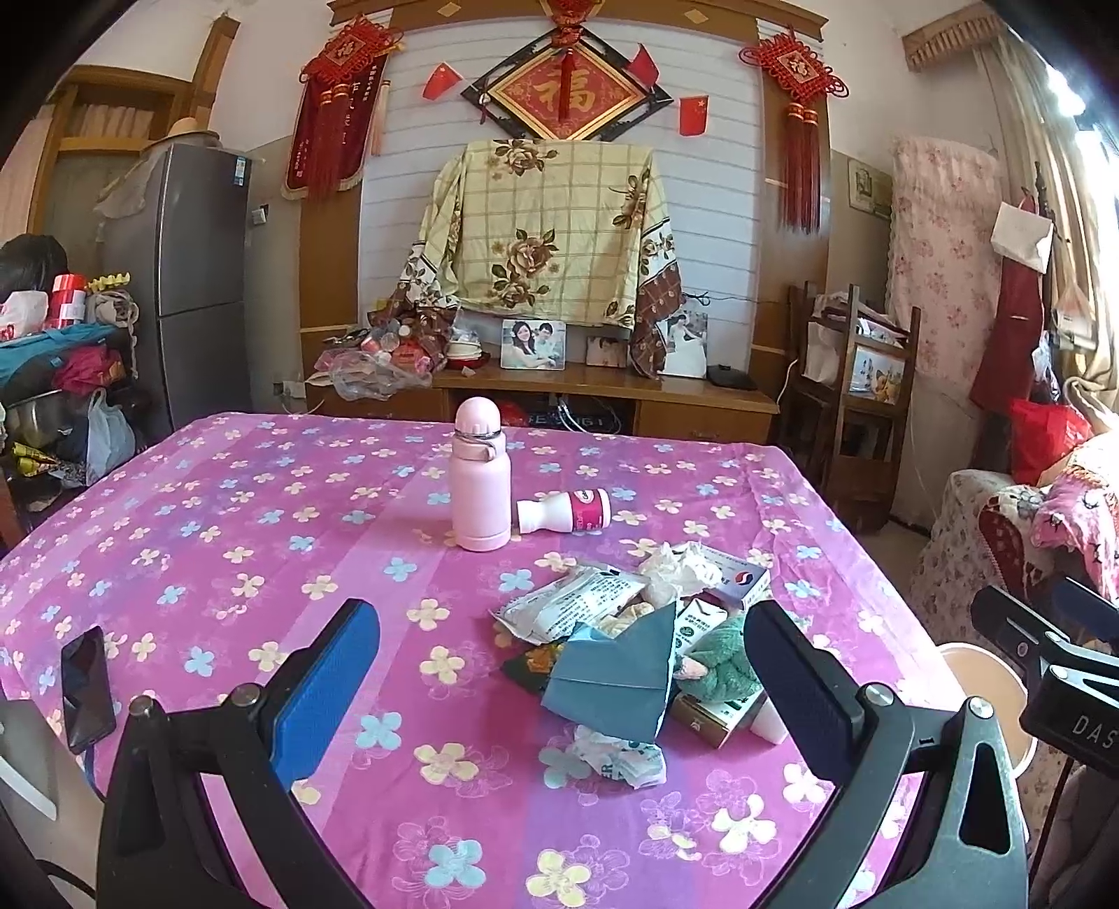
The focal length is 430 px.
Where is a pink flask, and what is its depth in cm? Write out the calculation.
Location: (480, 462)
Endpoints: (480, 396), (480, 551)
Apparent size = 551 − 396 = 155 px
Actual size ≈ 17.0 cm
Depth = focal length × actual size ÷ apparent size = 430 × 17.0 ÷ 155 = 47.2 cm
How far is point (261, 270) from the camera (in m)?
1.59
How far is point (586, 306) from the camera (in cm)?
157.5
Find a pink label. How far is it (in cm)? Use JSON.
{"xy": [585, 500], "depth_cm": 50.7}
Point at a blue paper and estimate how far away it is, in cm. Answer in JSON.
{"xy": [608, 683], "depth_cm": 24.5}
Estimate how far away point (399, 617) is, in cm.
36.9
